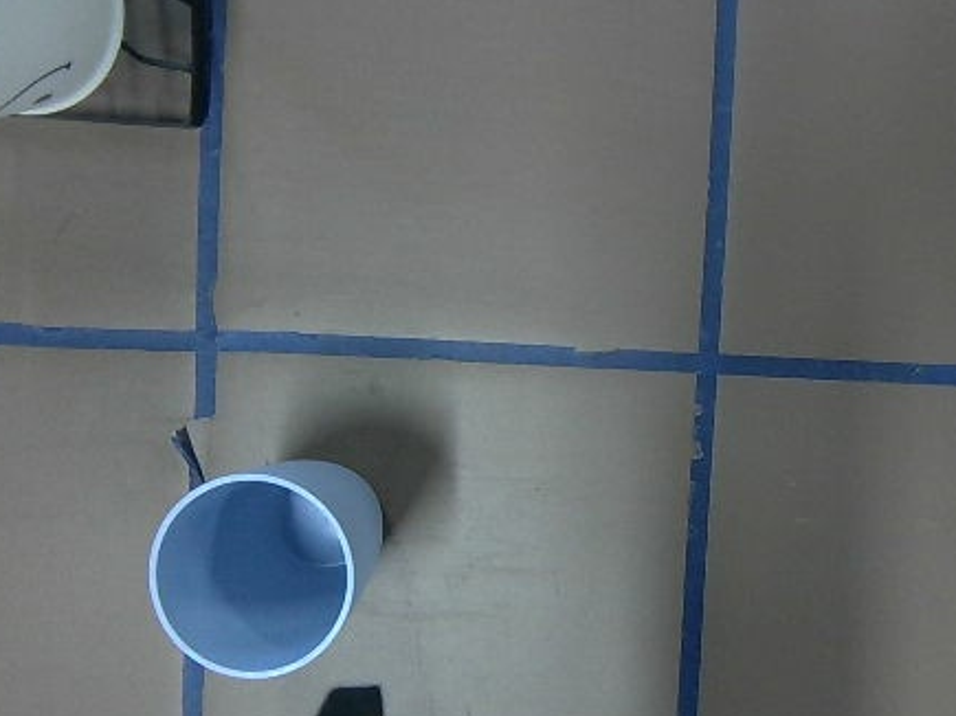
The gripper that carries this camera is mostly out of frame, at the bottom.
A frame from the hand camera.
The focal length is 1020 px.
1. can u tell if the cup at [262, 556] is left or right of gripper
Left.
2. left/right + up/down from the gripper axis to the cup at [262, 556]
The gripper should go 0.172 m left and 0.072 m down.
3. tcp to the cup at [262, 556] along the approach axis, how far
Around 0.303 m to go.
